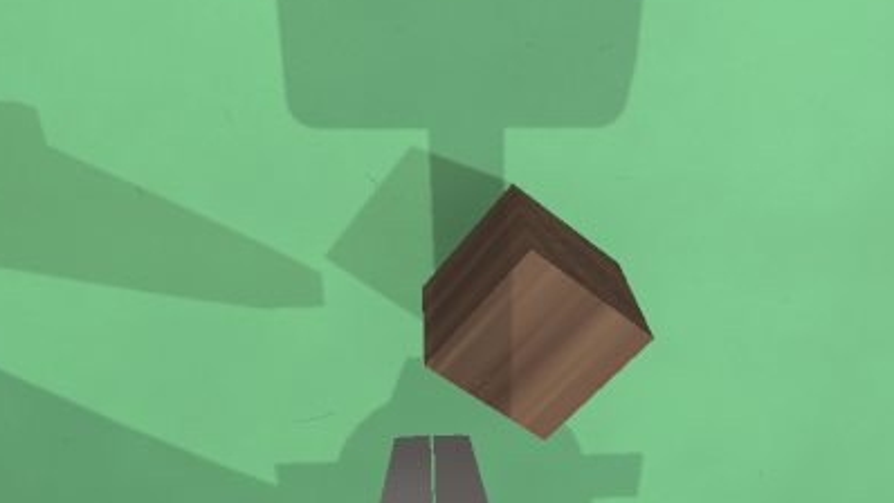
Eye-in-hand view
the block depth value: 15.6 cm
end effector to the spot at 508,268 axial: 1.3 cm
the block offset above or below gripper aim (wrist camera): 2.3 cm up
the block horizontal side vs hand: right
